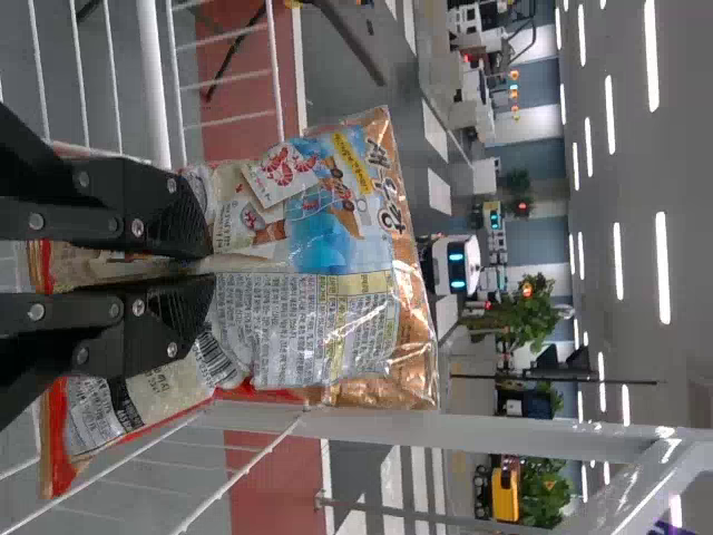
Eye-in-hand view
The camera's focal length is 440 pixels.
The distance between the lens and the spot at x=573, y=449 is 0.231 metres.
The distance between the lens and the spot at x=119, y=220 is 0.128 metres.
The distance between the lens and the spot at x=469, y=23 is 6.213 metres.
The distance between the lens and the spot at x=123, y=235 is 0.131 metres.
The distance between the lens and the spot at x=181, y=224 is 0.157 metres.
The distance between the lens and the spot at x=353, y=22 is 1.233 metres.
